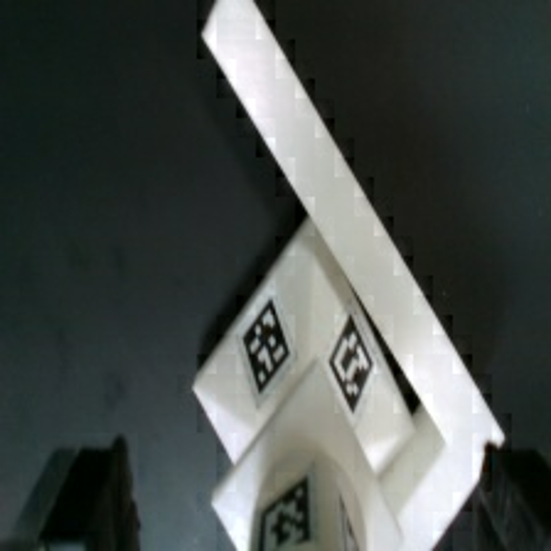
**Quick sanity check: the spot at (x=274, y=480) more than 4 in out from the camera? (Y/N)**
Y.

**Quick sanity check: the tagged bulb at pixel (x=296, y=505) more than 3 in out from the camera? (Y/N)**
Y.

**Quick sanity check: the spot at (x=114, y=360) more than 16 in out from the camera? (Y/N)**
N.

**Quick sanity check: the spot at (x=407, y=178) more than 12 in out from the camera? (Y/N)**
N.

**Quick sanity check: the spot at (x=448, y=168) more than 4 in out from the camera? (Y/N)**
Y.

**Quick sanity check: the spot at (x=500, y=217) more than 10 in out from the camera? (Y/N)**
N.

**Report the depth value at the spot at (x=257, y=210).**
8.0 in.

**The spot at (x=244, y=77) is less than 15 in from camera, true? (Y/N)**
Y.

